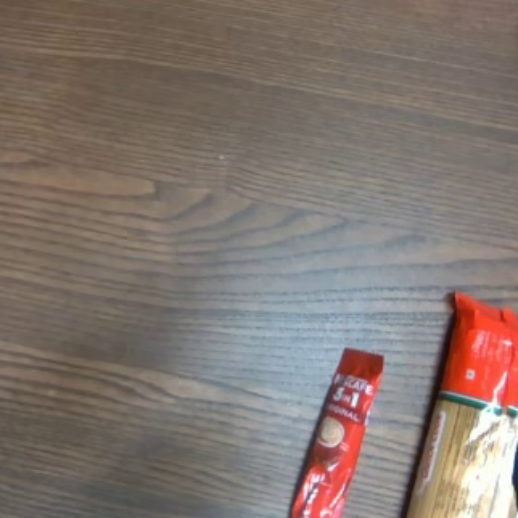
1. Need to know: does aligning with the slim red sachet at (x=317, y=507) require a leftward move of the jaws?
no
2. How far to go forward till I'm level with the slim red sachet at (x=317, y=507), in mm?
139 mm
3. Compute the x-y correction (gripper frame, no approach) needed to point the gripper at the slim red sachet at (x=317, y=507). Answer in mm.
right by 50 mm and down by 192 mm
